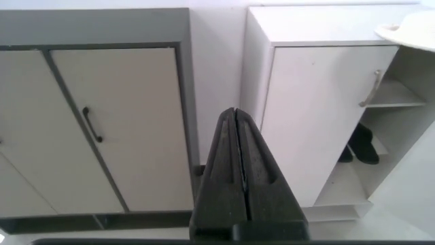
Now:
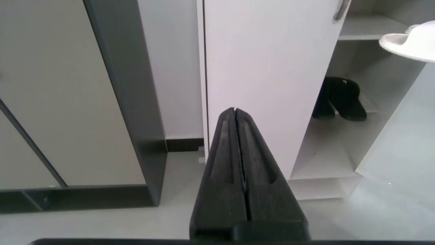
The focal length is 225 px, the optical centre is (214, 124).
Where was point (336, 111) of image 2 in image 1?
[352, 153]
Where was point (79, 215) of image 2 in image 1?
[134, 233]
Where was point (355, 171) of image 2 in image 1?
[367, 200]
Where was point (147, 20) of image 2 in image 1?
[201, 76]
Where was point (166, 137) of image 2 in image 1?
[201, 162]
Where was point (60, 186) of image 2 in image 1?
[124, 211]
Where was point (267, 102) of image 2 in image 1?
[305, 156]
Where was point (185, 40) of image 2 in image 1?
[230, 91]
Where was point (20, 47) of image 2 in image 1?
[130, 124]
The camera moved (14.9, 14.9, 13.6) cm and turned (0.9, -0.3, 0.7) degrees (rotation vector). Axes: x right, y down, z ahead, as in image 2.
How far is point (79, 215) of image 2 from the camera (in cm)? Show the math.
Same point in image 1: (134, 233)
Lens distortion: small
Corrected for the turn = (134, 233) rotated by (-0.9, 0.3, -0.7) degrees = (136, 238)
Parallax in x = 136 - 79 = 57 px
Pixels from centre = 136 - 214 = -78 px
Depth = (focal length · move right - pixels from centre · move ahead) / parallax = (225 · 14.9 - (-78) · 13.6) / 57 = (3352.5 - (-1060.8)) / 57 = 4413.3 / 57 = 77.4 cm
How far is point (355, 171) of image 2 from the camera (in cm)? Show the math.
Same point in image 1: (367, 200)
Lens distortion: small
Corrected for the turn = (367, 200) rotated by (-0.9, 0.3, -0.7) degrees = (371, 202)
Parallax in y = 202 - 171 = 31 px
Pixels from centre = 202 - 124 = 78 px
Depth = (focal length · move down - pixels from centre · move ahead) / parallax = (225 · 14.9 - 78 · 13.6) / 31 = (3352.5 - 1060.8) / 31 = 2291.7 / 31 = 73.9 cm
